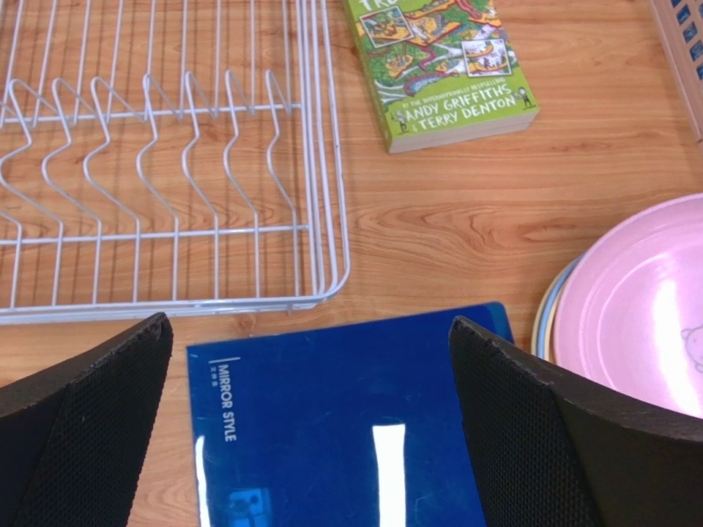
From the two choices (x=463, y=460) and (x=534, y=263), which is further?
(x=534, y=263)

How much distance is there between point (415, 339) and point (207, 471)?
0.177 metres

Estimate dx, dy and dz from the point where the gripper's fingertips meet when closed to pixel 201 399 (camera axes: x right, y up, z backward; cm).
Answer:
(-9.3, -7.6, -17.9)

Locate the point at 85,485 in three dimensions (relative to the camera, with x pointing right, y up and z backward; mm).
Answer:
(-52, -44, -88)

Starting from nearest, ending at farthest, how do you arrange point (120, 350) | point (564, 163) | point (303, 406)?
point (120, 350), point (303, 406), point (564, 163)

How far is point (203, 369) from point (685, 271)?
0.366 meters

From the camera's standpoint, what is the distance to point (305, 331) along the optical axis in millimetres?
362

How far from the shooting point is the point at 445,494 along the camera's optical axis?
33.4 cm

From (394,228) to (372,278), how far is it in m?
0.048

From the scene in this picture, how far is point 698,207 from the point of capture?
0.359 metres

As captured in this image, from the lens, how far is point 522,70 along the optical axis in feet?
1.406

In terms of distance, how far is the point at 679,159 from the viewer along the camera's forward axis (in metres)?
0.447

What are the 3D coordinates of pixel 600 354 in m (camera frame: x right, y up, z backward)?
(0.177, -0.066, -0.354)

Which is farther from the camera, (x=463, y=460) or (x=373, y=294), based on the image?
(x=373, y=294)

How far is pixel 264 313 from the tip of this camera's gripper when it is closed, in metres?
0.224

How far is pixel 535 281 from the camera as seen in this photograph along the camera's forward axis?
0.397 m

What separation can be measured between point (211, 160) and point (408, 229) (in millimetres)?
178

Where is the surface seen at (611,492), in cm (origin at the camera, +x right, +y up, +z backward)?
(3.7, -3.3, -7.1)

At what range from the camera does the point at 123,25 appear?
0.437 metres

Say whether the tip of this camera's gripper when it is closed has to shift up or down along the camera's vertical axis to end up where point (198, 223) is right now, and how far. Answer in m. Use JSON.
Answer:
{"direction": "up", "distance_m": 0.053}

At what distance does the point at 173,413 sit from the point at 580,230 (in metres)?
0.359

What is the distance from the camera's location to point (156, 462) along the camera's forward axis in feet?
1.059

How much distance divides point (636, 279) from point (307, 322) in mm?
250

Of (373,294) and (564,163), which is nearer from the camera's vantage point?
(373,294)

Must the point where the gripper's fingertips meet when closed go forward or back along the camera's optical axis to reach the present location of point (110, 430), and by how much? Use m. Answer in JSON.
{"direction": "back", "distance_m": 0.050}

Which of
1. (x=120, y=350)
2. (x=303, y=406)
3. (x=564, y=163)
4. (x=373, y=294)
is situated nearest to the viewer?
(x=120, y=350)

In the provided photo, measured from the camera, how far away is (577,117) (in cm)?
45.1
